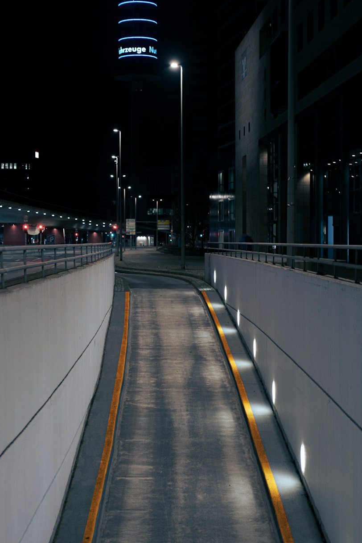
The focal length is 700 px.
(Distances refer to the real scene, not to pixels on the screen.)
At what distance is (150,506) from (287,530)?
328 cm

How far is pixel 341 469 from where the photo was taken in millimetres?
11755

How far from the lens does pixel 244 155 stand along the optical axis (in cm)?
6727

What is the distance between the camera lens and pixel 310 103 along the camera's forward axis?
43.3 meters

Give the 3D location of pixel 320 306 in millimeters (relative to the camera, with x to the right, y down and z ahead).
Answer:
(2745, 697, 13684)

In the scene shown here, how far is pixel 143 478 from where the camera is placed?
16.9 metres

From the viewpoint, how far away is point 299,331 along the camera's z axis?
16.0 m

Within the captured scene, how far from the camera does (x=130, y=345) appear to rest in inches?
1043

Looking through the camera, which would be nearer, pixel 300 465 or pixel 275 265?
pixel 300 465

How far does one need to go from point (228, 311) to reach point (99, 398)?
10.6 metres

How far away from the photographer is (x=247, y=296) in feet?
82.8

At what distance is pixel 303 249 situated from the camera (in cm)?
1682

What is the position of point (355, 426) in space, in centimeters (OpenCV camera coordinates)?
(269, 238, 1069)

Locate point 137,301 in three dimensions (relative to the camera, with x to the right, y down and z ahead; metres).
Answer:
(-2.06, 1.42, 33.36)

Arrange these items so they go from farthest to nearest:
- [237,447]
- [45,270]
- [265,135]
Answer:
1. [265,135]
2. [237,447]
3. [45,270]

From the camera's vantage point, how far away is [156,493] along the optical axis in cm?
1622

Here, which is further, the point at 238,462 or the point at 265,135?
the point at 265,135

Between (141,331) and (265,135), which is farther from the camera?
(265,135)

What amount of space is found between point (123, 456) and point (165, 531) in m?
3.45

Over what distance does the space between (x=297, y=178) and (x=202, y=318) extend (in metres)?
21.0

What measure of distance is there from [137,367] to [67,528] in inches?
403

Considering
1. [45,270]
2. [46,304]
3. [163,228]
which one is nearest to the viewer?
[46,304]

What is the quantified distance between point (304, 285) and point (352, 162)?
23.3 meters
